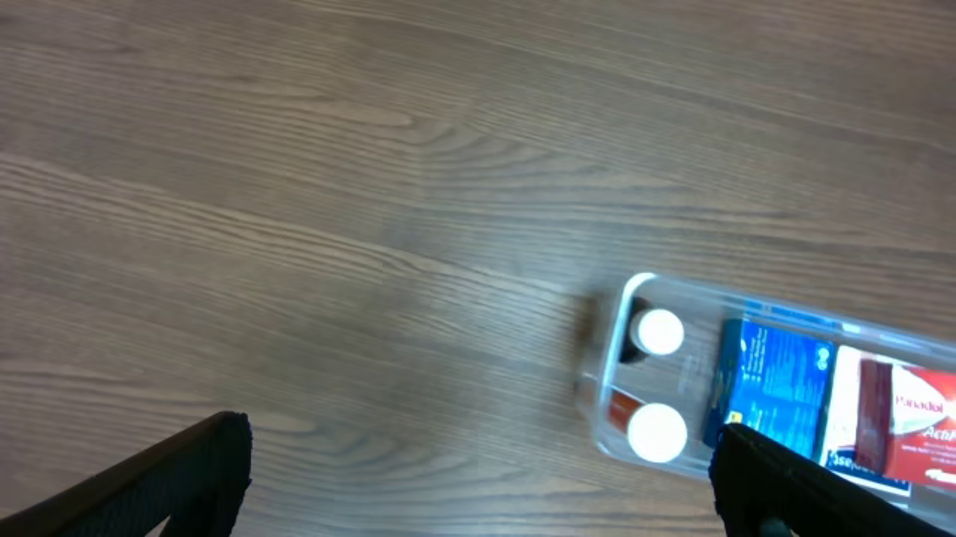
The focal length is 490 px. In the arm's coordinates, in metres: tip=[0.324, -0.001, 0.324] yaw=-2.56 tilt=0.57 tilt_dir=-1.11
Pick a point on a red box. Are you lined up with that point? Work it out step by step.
Red box: pixel (907, 394)
Where the gripper would land: (448, 349)
Error right in the picture: about 0.352 m
Error up in the picture: about -0.029 m
Picture right, in the arm's axes = (cos(yaw), sin(yaw)) = (cos(-2.56), sin(-2.56)) = (-0.836, -0.549)
Picture up, in the arm's axes = (-sin(yaw), cos(yaw)) = (0.549, -0.836)
Move = error right * picture right + error up * picture up = 0.352 * (-0.836, -0.549) + (-0.029) * (0.549, -0.836) = (-0.310, -0.169) m
New position = tip + move = (0.324, -0.001) + (-0.310, -0.169) = (0.014, -0.170) m
Length of the move = sqrt((-0.310)^2 + (-0.169)^2) = 0.353 m
Lined up (within 0.02 m)? 0.353 >= 0.02, so no
